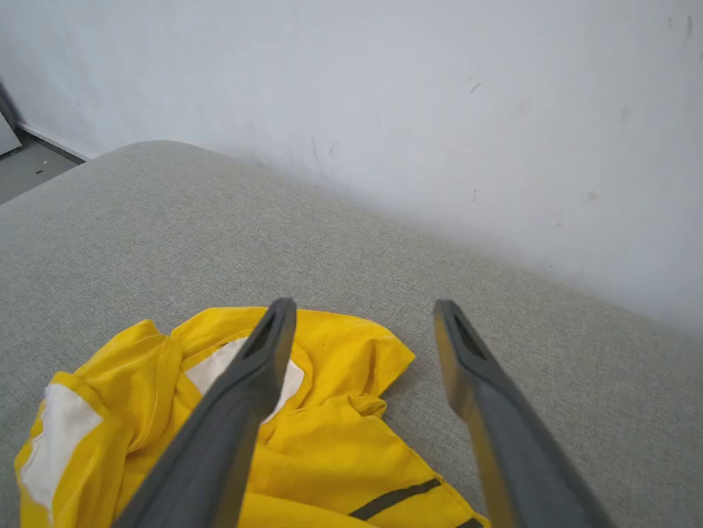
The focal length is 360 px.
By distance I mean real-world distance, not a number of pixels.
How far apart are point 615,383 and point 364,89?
0.406 m

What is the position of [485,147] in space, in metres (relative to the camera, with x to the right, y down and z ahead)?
(0.154, -0.134, 0.407)

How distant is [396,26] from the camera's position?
382 mm

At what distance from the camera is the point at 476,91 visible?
0.376m

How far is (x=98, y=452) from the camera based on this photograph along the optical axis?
0.592 ft

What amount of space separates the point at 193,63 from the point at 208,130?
4.90 inches

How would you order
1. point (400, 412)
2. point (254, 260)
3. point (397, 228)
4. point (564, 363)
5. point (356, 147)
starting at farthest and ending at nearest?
point (356, 147) > point (397, 228) > point (254, 260) > point (564, 363) > point (400, 412)

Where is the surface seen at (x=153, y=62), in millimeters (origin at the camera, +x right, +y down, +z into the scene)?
(-365, -371, 665)

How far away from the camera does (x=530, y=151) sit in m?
0.381

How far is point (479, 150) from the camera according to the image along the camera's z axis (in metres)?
0.413

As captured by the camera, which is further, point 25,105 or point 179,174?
point 25,105

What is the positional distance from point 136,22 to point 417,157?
555 millimetres

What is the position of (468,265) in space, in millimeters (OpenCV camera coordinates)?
(113, 2, 349)

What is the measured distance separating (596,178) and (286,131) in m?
0.437

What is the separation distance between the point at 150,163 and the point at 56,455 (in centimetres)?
40.2

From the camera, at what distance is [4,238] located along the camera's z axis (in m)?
0.381

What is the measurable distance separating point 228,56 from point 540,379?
59.3 centimetres

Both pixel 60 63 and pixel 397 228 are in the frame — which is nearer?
pixel 397 228

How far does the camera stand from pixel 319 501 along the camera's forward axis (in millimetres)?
197

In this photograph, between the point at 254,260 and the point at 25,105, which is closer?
the point at 254,260

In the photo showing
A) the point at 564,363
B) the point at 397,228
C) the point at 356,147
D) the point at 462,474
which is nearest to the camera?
the point at 462,474

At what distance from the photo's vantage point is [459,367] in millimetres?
84

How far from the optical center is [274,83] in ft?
1.743
